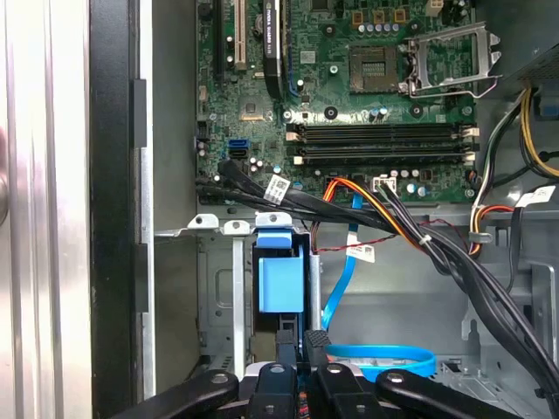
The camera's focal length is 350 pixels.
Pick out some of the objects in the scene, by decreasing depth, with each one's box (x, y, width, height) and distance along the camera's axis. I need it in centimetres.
black memory slot: [213, 0, 11, 86]; 31.1 cm
green motherboard: [197, 0, 278, 203]; 31.1 cm
metal CPU socket bracket: [400, 22, 101, 77]; 30.2 cm
black memory slot: [297, 146, 172, 20]; 30.1 cm
black memory slot: [295, 124, 165, 21]; 29.7 cm
yellow wire: [521, 89, 38, 88]; 27.8 cm
blue flat cable: [321, 194, 42, 137]; 25.6 cm
blue plastic drive caddy: [259, 246, 45, 67]; 16.8 cm

